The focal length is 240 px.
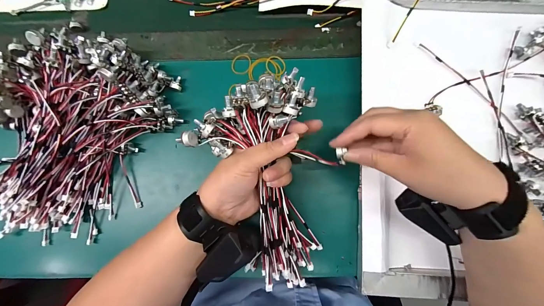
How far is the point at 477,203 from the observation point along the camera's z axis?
196 mm

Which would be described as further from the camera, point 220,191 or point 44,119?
point 44,119

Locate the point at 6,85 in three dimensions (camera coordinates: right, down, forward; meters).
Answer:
(-0.313, -0.079, 0.285)

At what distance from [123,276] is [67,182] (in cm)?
14.5

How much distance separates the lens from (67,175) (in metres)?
0.304

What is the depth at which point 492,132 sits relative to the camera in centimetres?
33.2

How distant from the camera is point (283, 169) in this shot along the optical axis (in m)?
0.262

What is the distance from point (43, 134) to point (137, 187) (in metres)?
0.121

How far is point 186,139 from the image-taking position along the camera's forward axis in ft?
0.776

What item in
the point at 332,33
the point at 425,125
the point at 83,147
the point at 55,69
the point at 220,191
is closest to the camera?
the point at 425,125

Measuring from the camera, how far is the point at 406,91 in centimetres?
32.5

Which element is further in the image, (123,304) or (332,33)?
(332,33)

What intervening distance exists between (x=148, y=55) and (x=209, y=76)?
9.7 cm

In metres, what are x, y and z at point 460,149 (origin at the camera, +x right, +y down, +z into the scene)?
(0.158, -0.003, 0.203)

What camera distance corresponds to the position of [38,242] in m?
0.322

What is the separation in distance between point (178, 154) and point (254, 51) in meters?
0.187

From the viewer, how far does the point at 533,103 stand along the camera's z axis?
323mm

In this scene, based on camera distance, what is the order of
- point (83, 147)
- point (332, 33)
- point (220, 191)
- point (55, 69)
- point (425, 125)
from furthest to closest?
1. point (332, 33)
2. point (83, 147)
3. point (55, 69)
4. point (220, 191)
5. point (425, 125)

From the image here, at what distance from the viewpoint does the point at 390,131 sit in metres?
0.220

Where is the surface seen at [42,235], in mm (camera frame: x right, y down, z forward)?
(-305, 110, 320)

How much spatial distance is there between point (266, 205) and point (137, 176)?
0.669 ft

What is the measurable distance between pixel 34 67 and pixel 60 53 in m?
0.038

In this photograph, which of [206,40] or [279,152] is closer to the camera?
[279,152]
